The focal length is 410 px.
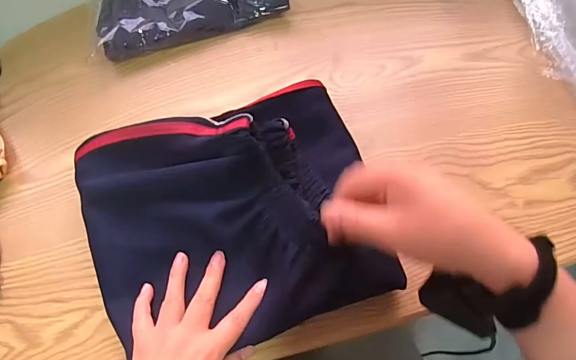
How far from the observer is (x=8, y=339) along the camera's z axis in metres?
0.340

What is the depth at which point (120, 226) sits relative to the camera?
346mm

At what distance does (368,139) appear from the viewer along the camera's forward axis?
43.7 cm

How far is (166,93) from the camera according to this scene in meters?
0.472

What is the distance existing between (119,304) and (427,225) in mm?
268

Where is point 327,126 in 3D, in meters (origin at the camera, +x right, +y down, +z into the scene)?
(0.039, -0.054, 0.407)

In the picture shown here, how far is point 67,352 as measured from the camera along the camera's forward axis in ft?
1.097

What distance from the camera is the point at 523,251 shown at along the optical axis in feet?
0.729

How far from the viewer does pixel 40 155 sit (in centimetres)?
44.2

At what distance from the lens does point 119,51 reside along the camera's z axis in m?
0.471

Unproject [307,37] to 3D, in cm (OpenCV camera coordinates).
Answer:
(2.7, -18.5, 50.7)

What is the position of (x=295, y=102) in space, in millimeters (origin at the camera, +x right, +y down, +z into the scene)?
(9, -79, 411)

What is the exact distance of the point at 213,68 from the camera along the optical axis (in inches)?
19.04
